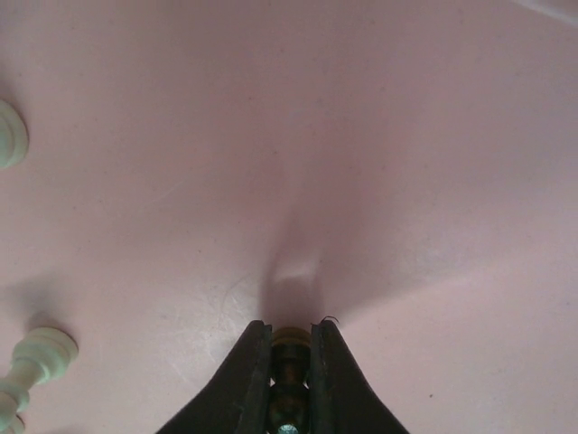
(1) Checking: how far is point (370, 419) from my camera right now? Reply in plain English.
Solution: About 5.2 centimeters.
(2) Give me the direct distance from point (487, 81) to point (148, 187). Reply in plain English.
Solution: Best guess: 8.0 centimeters.
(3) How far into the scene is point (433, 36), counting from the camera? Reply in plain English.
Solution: Somewhere near 7.0 centimeters.
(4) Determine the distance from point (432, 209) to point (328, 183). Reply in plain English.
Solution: They're about 2.6 centimeters apart.
